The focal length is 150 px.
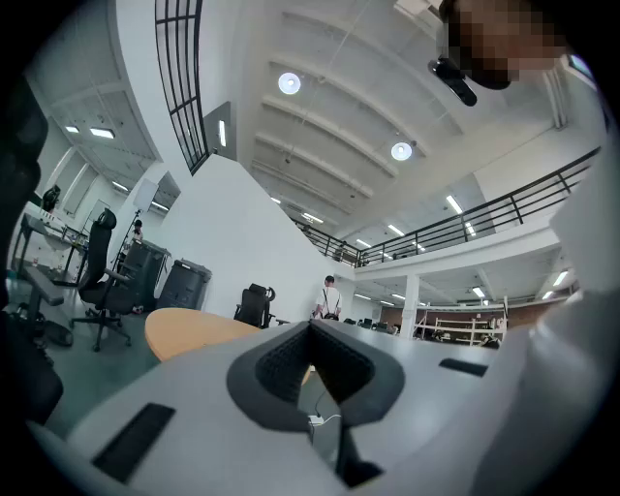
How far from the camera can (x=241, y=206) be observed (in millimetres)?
3134

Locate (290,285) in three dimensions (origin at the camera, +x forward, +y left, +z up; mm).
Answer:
(3202, 443, -827)

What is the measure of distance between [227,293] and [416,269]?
4749 millimetres

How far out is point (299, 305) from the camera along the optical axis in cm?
318.7

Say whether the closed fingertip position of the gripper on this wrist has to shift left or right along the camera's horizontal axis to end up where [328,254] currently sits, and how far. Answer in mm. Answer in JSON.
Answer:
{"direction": "right", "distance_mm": 790}

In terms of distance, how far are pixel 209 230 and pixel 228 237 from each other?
43.5cm

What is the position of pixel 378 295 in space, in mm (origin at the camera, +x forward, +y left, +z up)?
(8008, -4038, -2822)

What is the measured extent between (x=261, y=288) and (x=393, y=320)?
915.1cm

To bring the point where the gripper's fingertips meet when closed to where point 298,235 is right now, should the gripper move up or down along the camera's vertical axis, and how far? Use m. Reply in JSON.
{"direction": "up", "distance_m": 0.360}

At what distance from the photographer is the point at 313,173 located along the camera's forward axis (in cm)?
638.9

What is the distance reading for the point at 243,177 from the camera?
332.1cm

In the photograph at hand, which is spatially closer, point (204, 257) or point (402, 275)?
point (204, 257)

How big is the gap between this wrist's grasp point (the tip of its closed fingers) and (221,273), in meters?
3.121

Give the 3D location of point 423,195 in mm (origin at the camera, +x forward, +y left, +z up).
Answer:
(4234, -3993, 1870)

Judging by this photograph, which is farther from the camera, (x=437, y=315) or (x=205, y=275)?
(x=437, y=315)

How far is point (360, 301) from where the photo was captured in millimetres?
8359

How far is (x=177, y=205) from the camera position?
8.316ft

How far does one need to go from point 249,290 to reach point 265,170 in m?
5.956

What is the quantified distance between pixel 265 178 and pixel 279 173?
3.254 ft

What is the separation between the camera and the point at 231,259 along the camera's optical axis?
2.792 metres

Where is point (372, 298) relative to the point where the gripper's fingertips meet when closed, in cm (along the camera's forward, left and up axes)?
(808.7, -375.2, -299.5)

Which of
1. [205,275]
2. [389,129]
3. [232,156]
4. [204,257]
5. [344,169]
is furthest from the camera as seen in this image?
[344,169]

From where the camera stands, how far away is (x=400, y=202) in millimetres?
5271

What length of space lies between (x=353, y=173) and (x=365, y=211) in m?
2.118

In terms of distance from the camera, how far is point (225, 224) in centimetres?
289.5

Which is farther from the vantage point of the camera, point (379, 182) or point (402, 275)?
point (379, 182)

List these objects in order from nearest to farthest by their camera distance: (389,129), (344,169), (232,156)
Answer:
(389,129) < (232,156) < (344,169)
